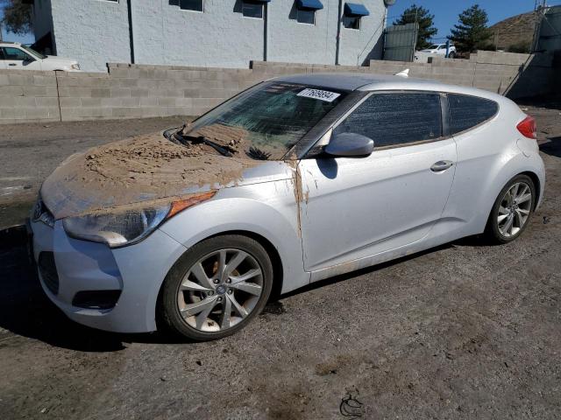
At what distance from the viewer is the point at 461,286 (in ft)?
12.4

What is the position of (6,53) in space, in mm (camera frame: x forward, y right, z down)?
(14906, -8634, -4932)

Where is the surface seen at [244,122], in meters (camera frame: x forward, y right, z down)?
(3.68, -0.28, -0.68)

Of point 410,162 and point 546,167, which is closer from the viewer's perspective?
point 410,162

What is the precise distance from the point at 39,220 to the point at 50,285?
1.36ft

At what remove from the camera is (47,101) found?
1106cm

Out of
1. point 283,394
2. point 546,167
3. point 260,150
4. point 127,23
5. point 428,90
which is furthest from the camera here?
point 127,23

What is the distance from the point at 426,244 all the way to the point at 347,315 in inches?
41.3

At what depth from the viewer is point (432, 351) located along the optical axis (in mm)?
2934

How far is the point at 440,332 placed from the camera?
3143mm

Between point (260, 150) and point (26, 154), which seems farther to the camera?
point (26, 154)

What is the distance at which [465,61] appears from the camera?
18438 millimetres

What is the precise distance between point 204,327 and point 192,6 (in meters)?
19.5

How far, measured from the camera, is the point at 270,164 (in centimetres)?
305

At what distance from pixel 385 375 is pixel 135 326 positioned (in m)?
1.44

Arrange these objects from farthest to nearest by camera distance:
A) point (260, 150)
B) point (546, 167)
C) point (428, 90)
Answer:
point (546, 167)
point (428, 90)
point (260, 150)

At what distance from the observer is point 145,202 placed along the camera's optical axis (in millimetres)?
2619

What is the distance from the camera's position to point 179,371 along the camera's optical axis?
2656 mm

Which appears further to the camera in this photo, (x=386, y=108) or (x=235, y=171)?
(x=386, y=108)

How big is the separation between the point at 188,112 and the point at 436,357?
37.8 feet

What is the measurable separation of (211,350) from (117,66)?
34.5 feet

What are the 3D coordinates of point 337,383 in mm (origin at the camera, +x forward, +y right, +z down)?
(2611, 312, 961)

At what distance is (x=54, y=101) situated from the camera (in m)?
11.1
